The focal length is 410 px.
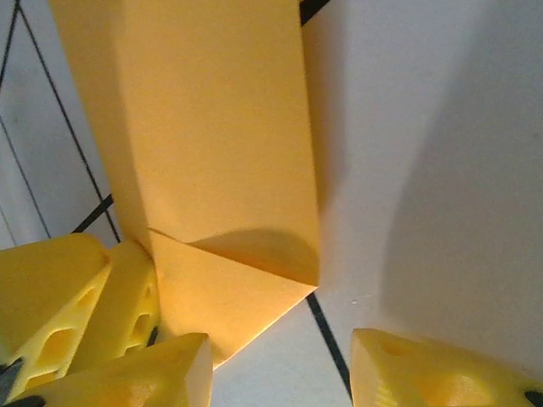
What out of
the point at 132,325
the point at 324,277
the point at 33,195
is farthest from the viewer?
the point at 33,195

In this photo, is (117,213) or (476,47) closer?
(476,47)

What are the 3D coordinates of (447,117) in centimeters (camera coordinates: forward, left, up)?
(6.8, -2.9, 1.4)

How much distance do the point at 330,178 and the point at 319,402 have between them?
2.56 inches

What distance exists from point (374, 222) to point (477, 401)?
3.5 centimetres

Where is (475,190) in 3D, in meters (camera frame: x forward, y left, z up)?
(0.068, -0.034, 0.002)

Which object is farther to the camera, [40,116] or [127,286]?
[40,116]

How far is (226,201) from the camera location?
11.1 centimetres

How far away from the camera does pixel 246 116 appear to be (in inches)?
3.76

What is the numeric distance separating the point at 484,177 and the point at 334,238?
35 millimetres

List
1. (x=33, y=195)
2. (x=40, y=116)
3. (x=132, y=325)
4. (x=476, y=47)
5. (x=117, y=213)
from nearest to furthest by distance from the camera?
1. (x=476, y=47)
2. (x=132, y=325)
3. (x=117, y=213)
4. (x=40, y=116)
5. (x=33, y=195)

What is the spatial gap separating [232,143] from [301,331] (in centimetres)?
5.3

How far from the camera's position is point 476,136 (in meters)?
0.066

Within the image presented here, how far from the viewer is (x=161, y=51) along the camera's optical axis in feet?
0.349

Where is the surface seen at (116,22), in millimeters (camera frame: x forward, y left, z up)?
(116, 44, 51)

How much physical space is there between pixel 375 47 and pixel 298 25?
0.016 m

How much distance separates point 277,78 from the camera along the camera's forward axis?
8.7 centimetres

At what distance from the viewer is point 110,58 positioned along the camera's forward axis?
124 mm

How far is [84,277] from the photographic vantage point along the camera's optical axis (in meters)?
0.116

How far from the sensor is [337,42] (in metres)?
0.078

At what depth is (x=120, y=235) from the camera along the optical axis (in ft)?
0.577

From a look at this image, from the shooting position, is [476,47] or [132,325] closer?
[476,47]

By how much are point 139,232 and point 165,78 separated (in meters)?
0.064
